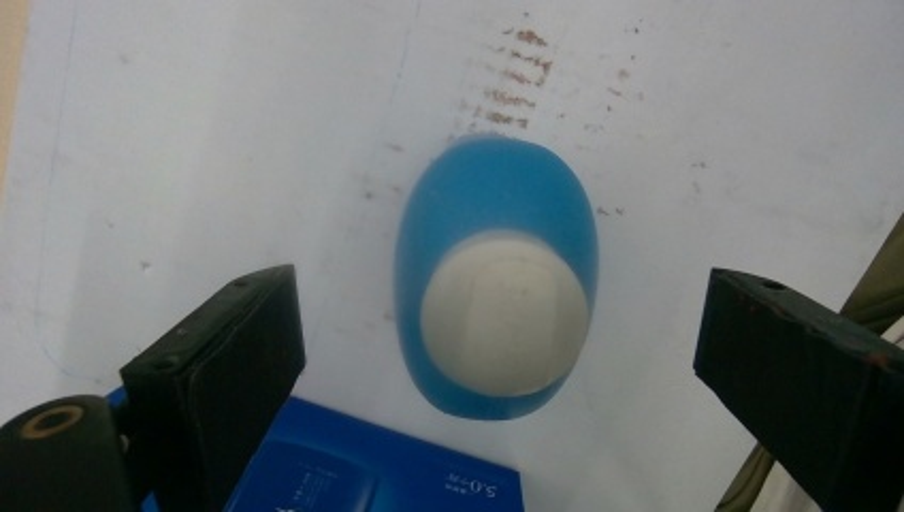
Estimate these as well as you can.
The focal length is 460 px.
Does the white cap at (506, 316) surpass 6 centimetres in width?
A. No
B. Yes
A.
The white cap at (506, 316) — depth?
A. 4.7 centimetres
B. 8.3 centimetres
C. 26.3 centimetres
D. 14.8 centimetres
B.
